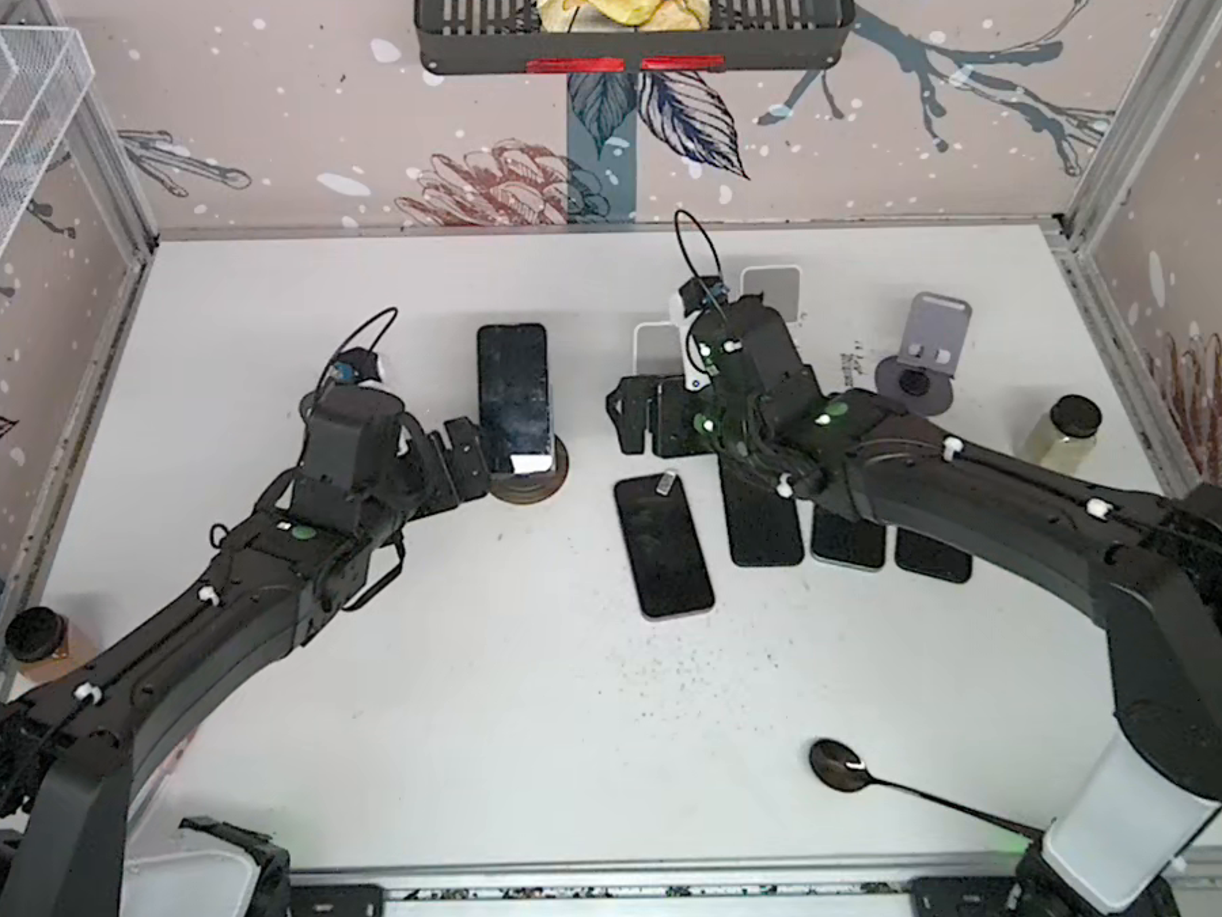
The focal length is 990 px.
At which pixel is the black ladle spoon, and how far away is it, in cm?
(837, 765), 81.0 cm
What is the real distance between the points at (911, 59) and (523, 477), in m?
0.637
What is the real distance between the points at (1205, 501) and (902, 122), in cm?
75.3
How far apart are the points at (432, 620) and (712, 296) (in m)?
0.406
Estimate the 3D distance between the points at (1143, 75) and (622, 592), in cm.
80.7
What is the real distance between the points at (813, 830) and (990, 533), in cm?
39.4
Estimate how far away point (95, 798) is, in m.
0.418
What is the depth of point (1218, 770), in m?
0.464
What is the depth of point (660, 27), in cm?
89.1
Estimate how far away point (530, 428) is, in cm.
95.1
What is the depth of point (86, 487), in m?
1.027
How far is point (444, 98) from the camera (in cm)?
113.3
